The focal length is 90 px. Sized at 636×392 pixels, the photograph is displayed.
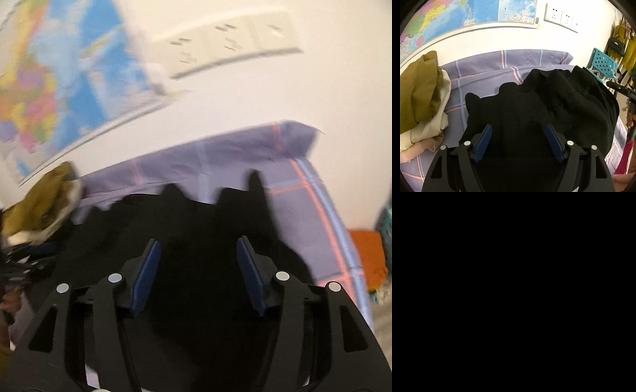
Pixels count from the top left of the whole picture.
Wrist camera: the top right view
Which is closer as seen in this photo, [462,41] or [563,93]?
[563,93]

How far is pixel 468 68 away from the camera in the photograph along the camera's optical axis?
266 mm

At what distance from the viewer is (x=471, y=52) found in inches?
9.57

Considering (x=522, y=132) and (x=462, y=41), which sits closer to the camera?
(x=522, y=132)

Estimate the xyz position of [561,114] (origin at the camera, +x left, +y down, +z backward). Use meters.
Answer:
(-0.073, 0.026, -0.139)

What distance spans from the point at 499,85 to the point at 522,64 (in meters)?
0.184

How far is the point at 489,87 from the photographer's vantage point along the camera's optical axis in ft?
0.722

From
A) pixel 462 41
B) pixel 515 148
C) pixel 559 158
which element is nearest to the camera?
pixel 559 158

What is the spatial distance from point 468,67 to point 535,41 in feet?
0.946

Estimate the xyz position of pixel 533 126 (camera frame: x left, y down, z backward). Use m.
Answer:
(-0.022, 0.040, -0.130)

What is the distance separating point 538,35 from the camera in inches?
12.07

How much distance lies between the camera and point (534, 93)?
0.182 meters

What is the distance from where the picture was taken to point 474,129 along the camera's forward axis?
0.122 m

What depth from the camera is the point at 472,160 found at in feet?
0.172

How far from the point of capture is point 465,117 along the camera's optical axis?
169 millimetres

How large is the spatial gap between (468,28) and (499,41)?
0.122 metres

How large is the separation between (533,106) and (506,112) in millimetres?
47
